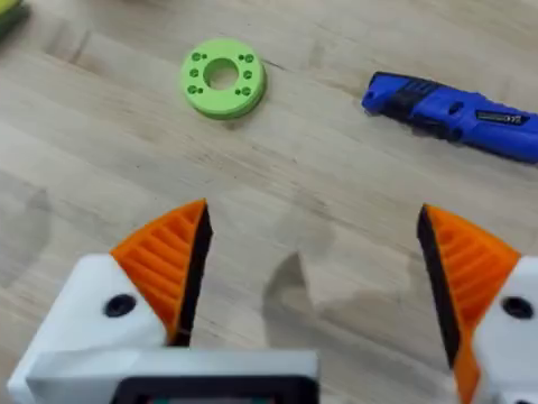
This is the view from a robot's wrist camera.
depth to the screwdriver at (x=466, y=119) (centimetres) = 39.5
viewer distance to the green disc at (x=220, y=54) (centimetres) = 44.1
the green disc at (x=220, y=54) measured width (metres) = 0.087
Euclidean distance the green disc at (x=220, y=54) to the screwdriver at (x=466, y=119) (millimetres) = 264
